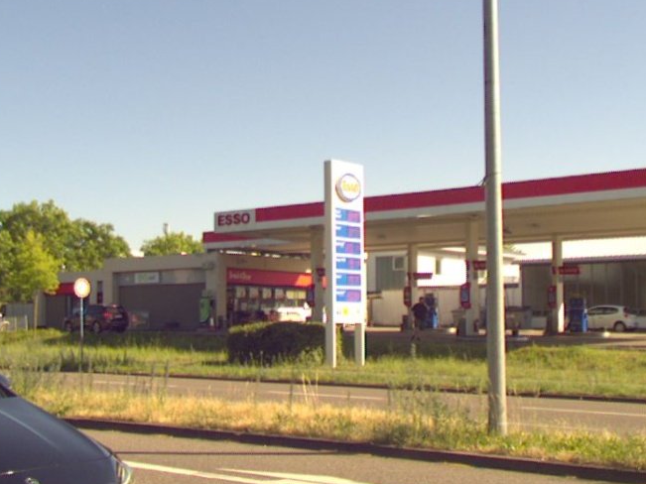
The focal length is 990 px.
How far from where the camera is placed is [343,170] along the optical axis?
32.0 meters

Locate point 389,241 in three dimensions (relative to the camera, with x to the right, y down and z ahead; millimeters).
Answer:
(3267, -1, 51002)

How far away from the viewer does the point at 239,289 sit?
2225 inches

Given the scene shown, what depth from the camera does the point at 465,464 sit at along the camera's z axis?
933 cm

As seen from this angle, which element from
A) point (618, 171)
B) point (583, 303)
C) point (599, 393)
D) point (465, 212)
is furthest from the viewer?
point (583, 303)

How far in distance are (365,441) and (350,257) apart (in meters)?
21.8

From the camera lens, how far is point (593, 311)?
185 feet

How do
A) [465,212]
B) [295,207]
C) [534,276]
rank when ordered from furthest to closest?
1. [534,276]
2. [295,207]
3. [465,212]

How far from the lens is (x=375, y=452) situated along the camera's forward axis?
32.5ft

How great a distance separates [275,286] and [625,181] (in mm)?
27648

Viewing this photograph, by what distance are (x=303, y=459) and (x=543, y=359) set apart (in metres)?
24.1

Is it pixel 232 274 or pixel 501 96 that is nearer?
pixel 501 96

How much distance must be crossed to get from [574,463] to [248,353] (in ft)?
81.4

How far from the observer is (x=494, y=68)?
10.2m

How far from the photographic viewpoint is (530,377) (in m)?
27.0

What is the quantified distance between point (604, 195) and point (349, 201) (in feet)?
30.8

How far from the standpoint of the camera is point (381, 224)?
141 feet

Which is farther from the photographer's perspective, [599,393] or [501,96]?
[599,393]

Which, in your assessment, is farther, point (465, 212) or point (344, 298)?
point (465, 212)

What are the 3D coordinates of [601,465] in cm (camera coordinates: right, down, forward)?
(240, 190, 881)

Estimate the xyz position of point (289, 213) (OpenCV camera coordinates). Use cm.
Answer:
(-153, -117, 4323)

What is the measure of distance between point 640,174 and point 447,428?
26485mm

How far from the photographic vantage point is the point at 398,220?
40.0m
